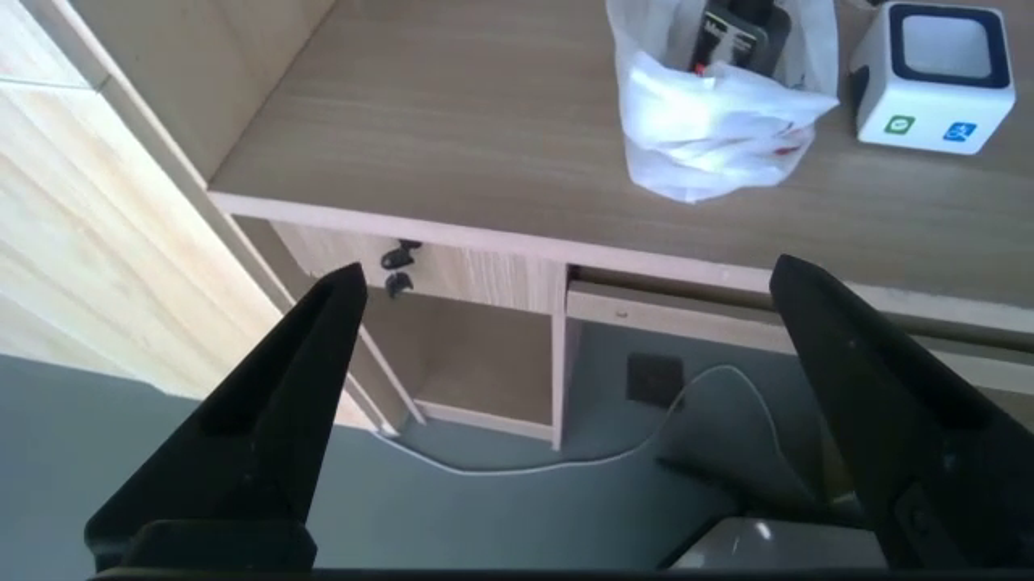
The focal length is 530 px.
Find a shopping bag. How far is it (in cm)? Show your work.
Position in the image: (710, 97)
Opposite edges: (621, 100), (836, 100)
Size in the image = 836 - 621 = 215 px
Actual size ≈ 15.3 cm
Depth = focal length * actual size / size in the image = 530 * 15.3 / 215 = 37.7 cm
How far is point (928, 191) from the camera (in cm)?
42.4
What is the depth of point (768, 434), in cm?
100.3
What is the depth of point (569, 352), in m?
0.692
